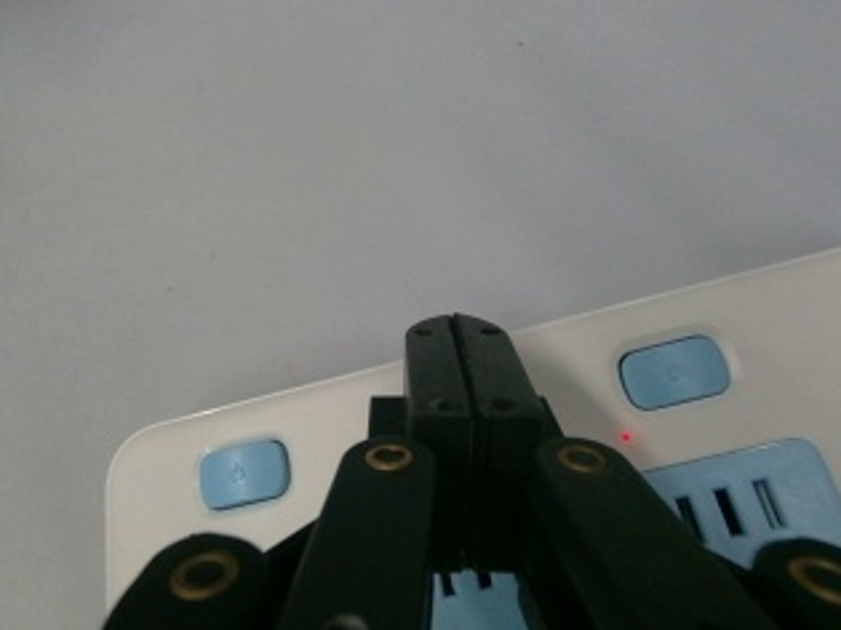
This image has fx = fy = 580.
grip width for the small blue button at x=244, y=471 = 1.2 centimeters.
